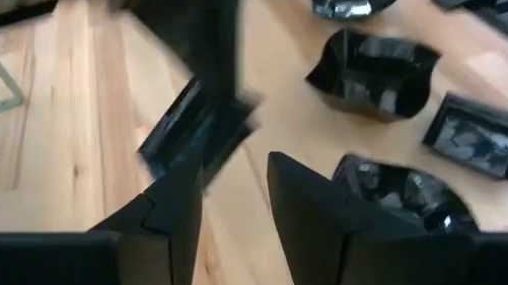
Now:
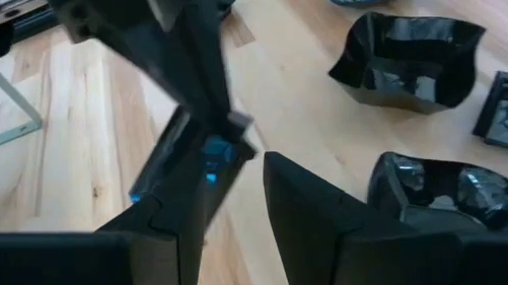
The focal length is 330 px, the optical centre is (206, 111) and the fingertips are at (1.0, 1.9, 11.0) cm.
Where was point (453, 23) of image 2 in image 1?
[416, 46]
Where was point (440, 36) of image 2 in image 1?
[404, 55]
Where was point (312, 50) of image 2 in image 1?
[292, 55]
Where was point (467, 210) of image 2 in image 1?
[410, 206]
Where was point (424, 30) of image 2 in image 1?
[391, 49]
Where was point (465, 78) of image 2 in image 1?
[421, 96]
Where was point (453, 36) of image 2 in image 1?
[415, 56]
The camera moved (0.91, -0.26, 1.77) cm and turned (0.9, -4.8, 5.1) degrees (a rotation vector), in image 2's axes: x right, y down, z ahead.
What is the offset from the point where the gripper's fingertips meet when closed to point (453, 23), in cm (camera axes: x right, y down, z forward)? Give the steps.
In image 1: (416, 46)
Lens distortion: small
Corrected for the turn = (416, 46) rotated by (-0.9, 4.8, -5.1) degrees = (449, 27)
Shift in x = 449 - 453 = -4 px, too small to triangulate
Depth by eye ≈ 24.7 cm
Right of the camera ≈ 18.8 cm
Down from the camera ≈ -6.7 cm
From the fingertips = (right, down, depth) - fingertips = (18.8, -6.7, 24.7) - (1.0, 1.9, 11.0) = (17.8, -8.6, 13.7) cm
Is that point where the fingertips would close? no
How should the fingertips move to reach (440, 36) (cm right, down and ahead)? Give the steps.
In image 1: (404, 55)
Lens distortion: small
Corrected for the turn = (404, 55) rotated by (-0.9, 4.8, -5.1) degrees = (437, 38)
Shift in x = 437 - 440 = -3 px, too small to triangulate
Depth by eye ≈ 25.4 cm
Right of the camera ≈ 18.3 cm
Down from the camera ≈ -5.9 cm
From the fingertips = (right, down, depth) - fingertips = (18.3, -5.9, 25.4) - (1.0, 1.9, 11.0) = (17.3, -7.8, 14.4) cm
Is that point where the fingertips would close? no
